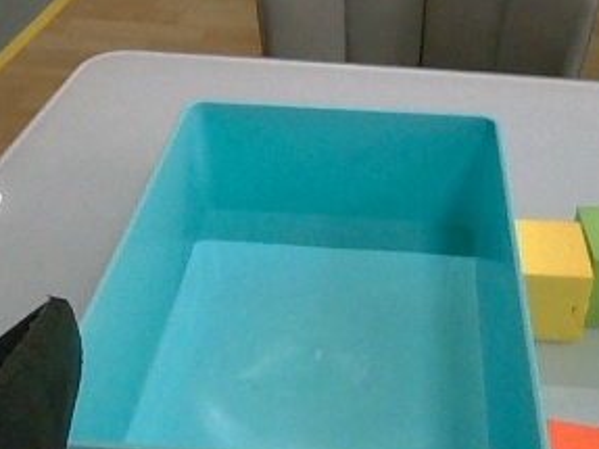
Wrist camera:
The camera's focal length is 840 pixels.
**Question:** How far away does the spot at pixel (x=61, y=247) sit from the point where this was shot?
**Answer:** Around 671 mm.

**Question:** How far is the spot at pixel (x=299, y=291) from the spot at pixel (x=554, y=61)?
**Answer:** Around 564 mm.

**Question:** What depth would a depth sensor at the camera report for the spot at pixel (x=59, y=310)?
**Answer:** Around 98 mm.

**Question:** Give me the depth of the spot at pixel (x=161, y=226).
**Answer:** Around 569 mm.

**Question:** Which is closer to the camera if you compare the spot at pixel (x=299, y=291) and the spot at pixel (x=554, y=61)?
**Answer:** The spot at pixel (x=299, y=291).

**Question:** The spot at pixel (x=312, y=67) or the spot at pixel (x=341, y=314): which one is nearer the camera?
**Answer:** The spot at pixel (x=341, y=314).

